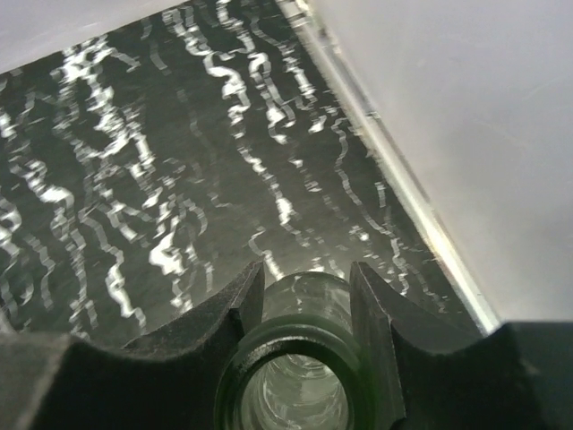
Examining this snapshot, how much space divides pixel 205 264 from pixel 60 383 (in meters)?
0.357

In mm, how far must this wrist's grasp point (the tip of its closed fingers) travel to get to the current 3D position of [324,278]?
228

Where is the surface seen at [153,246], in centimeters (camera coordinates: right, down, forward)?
(-13.1, 3.2, 39.3)

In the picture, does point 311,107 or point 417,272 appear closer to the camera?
point 417,272

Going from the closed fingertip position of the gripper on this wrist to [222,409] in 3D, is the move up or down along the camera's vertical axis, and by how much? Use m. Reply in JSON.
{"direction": "down", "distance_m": 0.018}

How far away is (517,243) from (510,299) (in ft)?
0.249

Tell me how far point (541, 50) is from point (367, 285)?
0.579 feet

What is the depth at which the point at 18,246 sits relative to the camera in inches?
15.85

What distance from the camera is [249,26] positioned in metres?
0.470

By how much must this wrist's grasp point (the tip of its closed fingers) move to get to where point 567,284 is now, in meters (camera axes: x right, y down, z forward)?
(0.185, 0.027, 0.103)

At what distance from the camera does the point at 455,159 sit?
32.7 centimetres

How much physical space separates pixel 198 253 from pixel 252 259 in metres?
0.054

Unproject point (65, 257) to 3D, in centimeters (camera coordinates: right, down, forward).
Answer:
(-21.7, 4.2, 39.6)

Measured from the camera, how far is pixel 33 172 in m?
0.427

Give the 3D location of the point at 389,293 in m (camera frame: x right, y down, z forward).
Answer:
(0.028, 0.021, 0.104)

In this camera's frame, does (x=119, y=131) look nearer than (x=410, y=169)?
No

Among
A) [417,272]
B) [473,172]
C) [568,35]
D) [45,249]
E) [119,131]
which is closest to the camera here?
[568,35]

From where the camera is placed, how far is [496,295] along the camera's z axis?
0.350m

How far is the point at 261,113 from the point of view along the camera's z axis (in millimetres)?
432

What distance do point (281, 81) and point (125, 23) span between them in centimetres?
20.7

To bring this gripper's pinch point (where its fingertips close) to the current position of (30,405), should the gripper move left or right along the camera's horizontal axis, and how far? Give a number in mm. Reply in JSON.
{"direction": "left", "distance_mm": 28}

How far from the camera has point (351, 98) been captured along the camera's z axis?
44.0cm

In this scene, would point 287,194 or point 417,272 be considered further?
point 287,194

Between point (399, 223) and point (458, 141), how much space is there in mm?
107

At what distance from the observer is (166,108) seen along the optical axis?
44.1cm

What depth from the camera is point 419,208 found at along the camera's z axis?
38.9cm

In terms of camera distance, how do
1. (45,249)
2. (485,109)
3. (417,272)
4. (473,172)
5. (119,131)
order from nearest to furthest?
(485,109) → (473,172) → (417,272) → (45,249) → (119,131)
